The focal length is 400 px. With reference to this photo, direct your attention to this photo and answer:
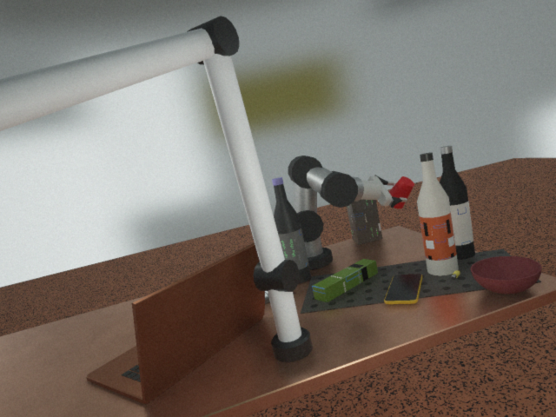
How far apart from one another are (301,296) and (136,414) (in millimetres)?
466

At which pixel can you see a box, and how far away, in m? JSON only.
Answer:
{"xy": [364, 221], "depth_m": 1.348}

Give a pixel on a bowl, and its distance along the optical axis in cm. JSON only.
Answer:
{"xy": [506, 272], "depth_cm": 85.1}

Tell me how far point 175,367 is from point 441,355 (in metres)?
1.289

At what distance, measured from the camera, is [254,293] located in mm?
897

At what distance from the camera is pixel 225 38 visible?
63.1 cm

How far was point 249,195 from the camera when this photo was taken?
2.259 ft

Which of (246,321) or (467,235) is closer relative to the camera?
(246,321)

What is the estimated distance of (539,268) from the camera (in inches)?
29.96

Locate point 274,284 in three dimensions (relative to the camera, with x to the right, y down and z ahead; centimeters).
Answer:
(-0.5, 13.7, 71.5)

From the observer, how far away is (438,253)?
0.941 meters

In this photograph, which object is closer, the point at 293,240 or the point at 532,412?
the point at 293,240

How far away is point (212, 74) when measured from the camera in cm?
64.7

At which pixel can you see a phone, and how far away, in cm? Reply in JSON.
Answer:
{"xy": [404, 289], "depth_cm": 90.2}

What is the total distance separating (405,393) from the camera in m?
1.465

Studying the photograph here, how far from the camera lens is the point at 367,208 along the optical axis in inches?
52.86

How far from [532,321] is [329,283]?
51.43 inches

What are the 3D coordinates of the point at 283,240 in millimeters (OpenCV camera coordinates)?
(17, 88, 1101)

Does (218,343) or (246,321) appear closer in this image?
(218,343)

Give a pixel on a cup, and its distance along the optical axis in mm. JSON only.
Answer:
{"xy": [401, 190], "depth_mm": 1224}

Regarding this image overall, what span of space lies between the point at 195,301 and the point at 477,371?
1.267 meters
